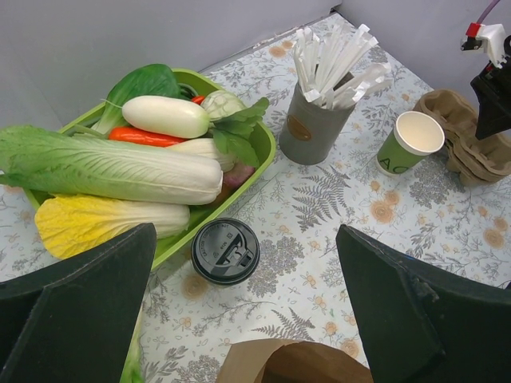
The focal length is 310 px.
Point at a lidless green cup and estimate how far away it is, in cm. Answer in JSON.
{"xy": [416, 137], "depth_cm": 53.8}
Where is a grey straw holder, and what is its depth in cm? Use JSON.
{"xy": [311, 129], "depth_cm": 52.5}
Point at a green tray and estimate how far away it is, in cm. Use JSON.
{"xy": [261, 139], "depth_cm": 55.0}
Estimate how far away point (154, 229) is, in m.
0.153
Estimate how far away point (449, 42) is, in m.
0.715
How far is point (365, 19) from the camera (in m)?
0.845
